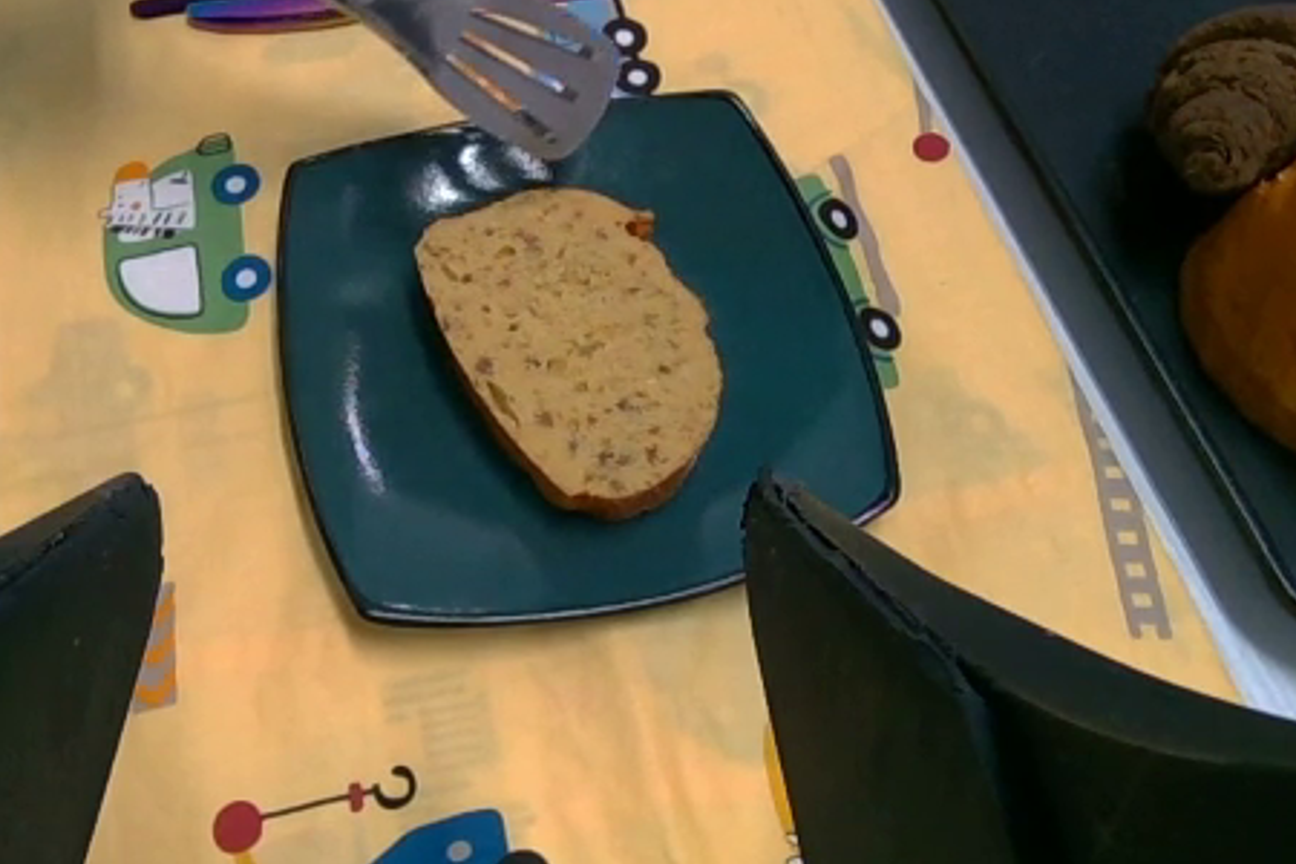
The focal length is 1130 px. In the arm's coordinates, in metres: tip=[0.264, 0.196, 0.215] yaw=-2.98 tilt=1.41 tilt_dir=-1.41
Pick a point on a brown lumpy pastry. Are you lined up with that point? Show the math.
Brown lumpy pastry: at (1242, 90)
Where the gripper would land if lowered straight down: (464, 781)
Error right in the image ≈ 0.254 m
Error up in the image ≈ 0.209 m
Image right, in the arm's axes = (cos(yaw), sin(yaw)) = (cos(-2.98), sin(-2.98)) = (-0.987, -0.161)
Image up, in the arm's axes = (-sin(yaw), cos(yaw)) = (0.161, -0.987)
Move = error right × image right + error up × image up = 0.254 × (-0.987, -0.161) + 0.209 × (0.161, -0.987) = (-0.217, -0.247) m
Goal = tip + move = (0.264, 0.196) + (-0.217, -0.247) = (0.047, -0.051) m
Length of the move = √((-0.217)² + (-0.247)²) = 0.329 m
Lined up (within 0.02 m)? 0.329 ≥ 0.02, so no
